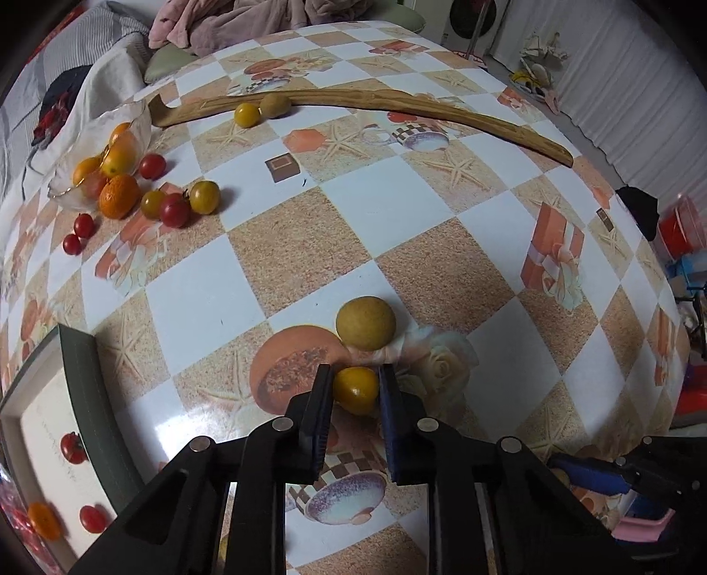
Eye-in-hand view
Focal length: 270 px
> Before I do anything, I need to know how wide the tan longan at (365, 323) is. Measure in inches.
Around 1.1 in across.
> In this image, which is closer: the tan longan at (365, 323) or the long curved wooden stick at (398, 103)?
The closer one is the tan longan.
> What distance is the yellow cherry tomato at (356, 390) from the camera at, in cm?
Estimated at 11.1 cm.
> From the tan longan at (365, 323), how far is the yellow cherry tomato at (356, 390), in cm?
Roughly 2.9 cm.
